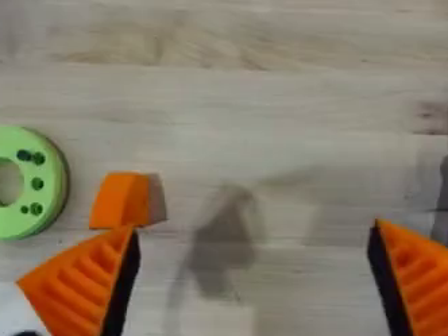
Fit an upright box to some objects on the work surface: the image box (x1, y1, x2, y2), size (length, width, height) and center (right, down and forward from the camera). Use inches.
small orange block: [89, 171, 150, 229], [1.5, 1.0, 3.5], [-2.7, 0.9, 13.8] in

